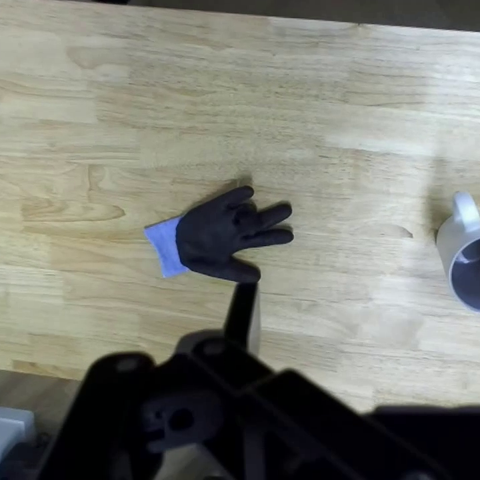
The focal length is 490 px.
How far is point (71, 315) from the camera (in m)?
0.696
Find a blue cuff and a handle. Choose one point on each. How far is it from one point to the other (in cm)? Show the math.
Blue cuff: pixel (158, 232), depth ≈ 63.8 cm
Handle: pixel (467, 215), depth ≈ 48.8 cm
Difference in the image plane ≈ 35.2 cm
Depth difference = 63.8 - 48.8 = 15.0 cm
Total distance = √(difference in the image plane² + depth difference²) = √(35.2² + 15.0²) = 38.3 cm
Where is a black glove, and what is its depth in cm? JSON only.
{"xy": [223, 227], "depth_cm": 61.2}
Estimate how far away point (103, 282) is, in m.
0.675
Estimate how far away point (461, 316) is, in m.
0.635
